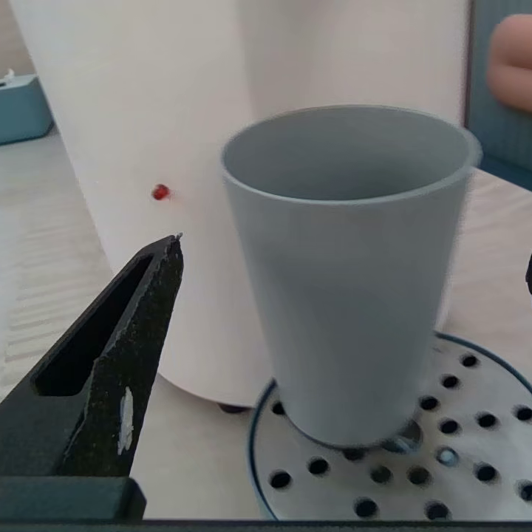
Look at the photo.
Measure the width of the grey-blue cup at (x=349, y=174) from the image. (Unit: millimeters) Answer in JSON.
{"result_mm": 65}
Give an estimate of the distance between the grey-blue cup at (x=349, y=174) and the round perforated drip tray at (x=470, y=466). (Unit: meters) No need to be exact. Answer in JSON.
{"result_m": 0.12}
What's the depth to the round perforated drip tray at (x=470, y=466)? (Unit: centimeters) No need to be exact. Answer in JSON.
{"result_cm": 18}
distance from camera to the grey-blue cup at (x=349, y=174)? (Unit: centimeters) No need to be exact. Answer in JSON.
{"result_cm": 19}
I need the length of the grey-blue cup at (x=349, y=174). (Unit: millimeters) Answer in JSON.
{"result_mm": 121}
